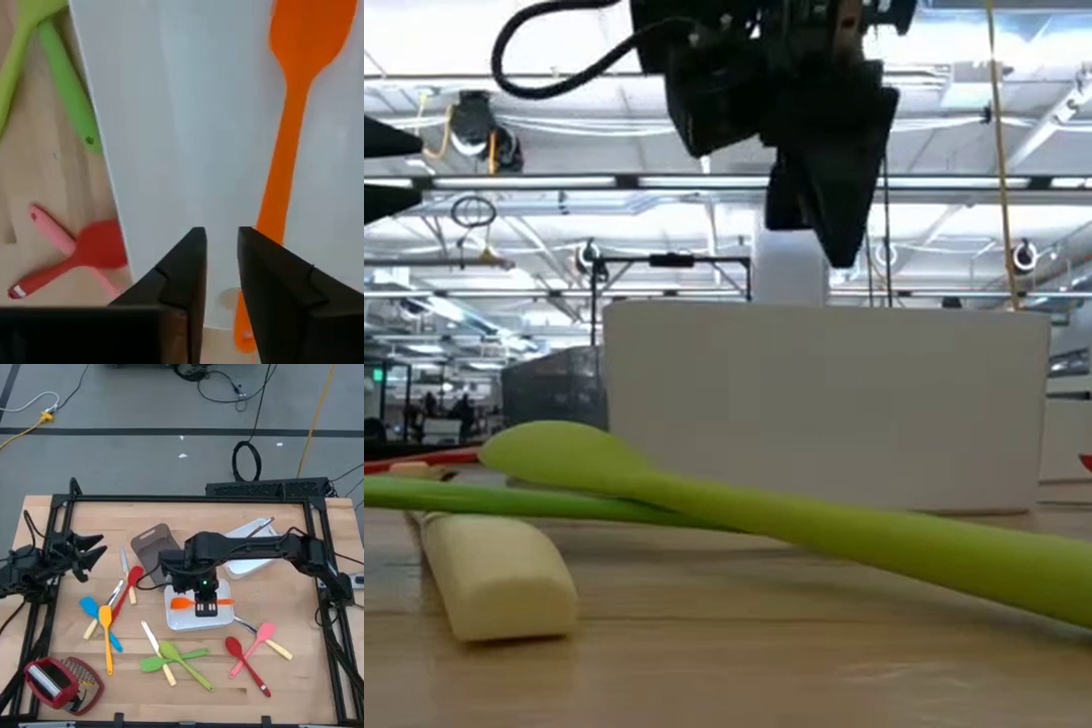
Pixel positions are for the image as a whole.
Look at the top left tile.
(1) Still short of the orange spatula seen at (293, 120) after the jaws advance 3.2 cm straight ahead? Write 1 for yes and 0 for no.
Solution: 1
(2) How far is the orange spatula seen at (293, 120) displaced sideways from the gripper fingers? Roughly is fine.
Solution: right: 4 cm
